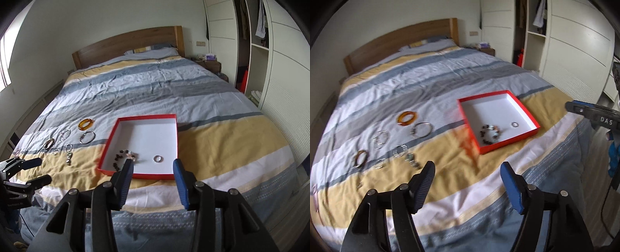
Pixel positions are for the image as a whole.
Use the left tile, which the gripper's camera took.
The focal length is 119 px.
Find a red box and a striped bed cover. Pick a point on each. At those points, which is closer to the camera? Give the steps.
Red box: pixel (124, 124), depth ≈ 42.7 cm
Striped bed cover: pixel (223, 139), depth ≈ 31.1 cm
Compare the depths: 31.1 < 42.7
Closer to the camera: striped bed cover
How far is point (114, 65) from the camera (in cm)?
129.8
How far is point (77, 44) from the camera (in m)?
1.312
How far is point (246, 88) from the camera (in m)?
1.078
